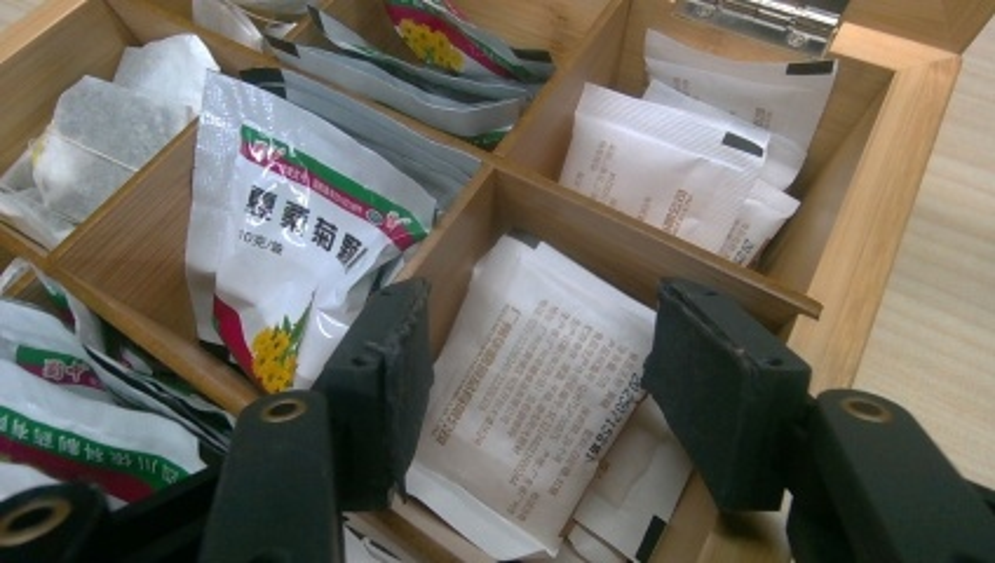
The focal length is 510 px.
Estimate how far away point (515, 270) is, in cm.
11.5
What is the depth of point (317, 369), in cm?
10.9
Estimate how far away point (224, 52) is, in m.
0.134
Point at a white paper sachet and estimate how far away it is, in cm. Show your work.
Pixel: (665, 167)
Edges: (573, 126), (743, 201)
Size in pixels = √((743 - 573)² + (201 - 126)²) = 186 px
Physical size ≈ 4.8 cm
Distance = focal length × physical size / size in pixels = 510 × 4.8 / 186 = 13.2 cm
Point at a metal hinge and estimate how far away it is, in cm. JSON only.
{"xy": [806, 29], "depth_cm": 12.6}
